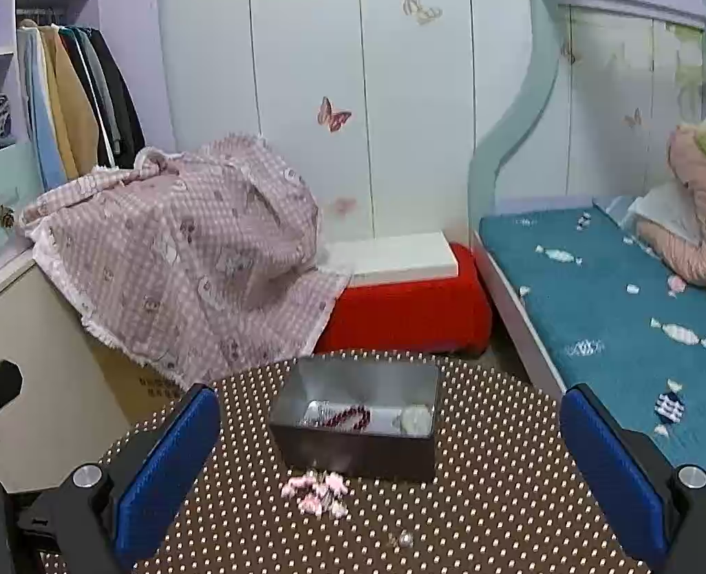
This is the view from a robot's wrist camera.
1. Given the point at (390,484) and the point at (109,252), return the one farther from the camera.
point at (109,252)
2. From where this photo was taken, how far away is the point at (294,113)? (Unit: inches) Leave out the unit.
57.1
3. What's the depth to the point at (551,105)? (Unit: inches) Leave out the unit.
54.3
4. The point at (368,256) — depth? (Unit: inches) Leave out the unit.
60.2
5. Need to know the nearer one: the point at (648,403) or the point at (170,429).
point at (170,429)
